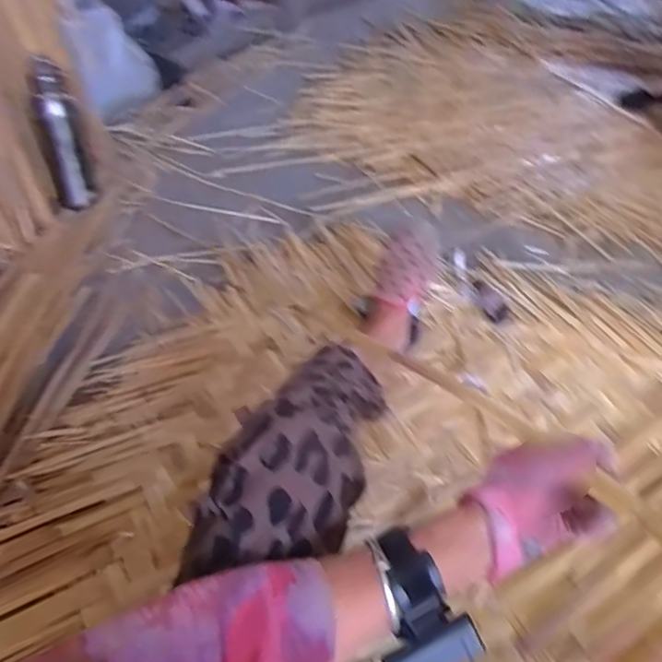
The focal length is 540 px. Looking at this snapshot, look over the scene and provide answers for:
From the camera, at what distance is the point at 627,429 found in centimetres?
80.8

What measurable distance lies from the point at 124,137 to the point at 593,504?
1.260m

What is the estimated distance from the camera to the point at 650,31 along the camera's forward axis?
2.116m

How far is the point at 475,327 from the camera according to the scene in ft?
3.075

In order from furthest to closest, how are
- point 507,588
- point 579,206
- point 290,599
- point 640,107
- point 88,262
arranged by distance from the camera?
1. point 640,107
2. point 579,206
3. point 88,262
4. point 507,588
5. point 290,599

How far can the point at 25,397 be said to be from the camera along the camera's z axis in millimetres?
761

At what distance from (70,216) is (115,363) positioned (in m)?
0.372

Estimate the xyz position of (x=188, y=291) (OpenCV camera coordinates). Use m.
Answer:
(-0.267, -0.074, 1.017)

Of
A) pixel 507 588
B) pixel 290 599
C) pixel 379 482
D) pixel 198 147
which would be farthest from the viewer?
pixel 198 147

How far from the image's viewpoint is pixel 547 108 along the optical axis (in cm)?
167.4

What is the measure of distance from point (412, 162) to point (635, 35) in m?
1.558

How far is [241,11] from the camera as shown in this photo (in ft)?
5.519

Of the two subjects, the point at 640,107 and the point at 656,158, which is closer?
the point at 656,158

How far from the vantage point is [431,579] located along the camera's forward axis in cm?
39.2

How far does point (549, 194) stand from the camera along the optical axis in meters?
1.206

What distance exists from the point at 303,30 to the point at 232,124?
72.2 centimetres

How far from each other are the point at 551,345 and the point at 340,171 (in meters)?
0.644

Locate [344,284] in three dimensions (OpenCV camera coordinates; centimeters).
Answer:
(2.5, -8.8, 101.9)

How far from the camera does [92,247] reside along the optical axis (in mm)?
988

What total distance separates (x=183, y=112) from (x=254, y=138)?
0.209 m

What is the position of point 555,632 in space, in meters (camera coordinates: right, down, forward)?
(0.249, 0.334, 0.601)

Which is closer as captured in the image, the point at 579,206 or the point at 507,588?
the point at 507,588

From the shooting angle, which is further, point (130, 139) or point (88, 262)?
point (130, 139)
